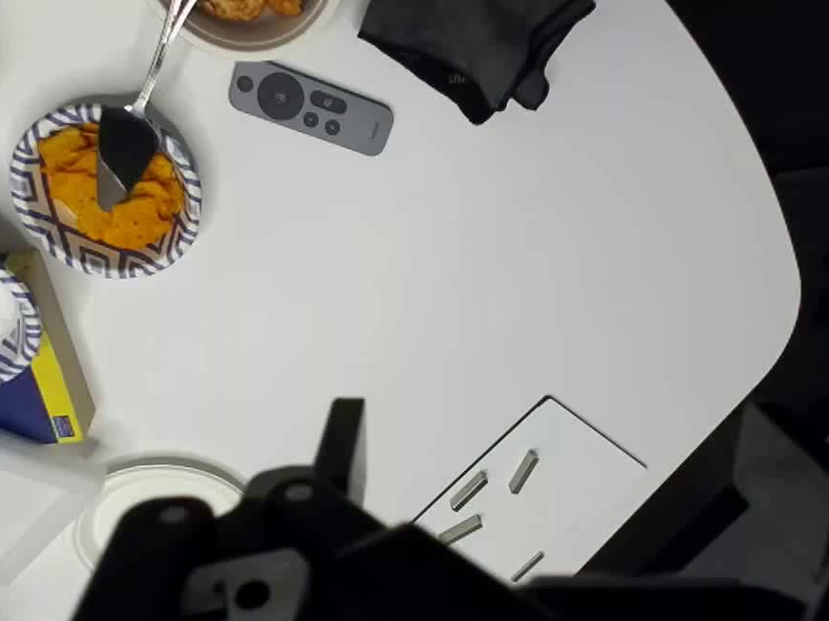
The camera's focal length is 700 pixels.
Jaw opening for the remote control at pixel (x=283, y=96)?
around 0.046 meters
The remote control at pixel (x=283, y=96) and the snack bowl at pixel (x=89, y=254): distance?
around 0.220 meters
Could you tell me how long the remote control at pixel (x=283, y=96) is in the real world?
around 0.140 meters
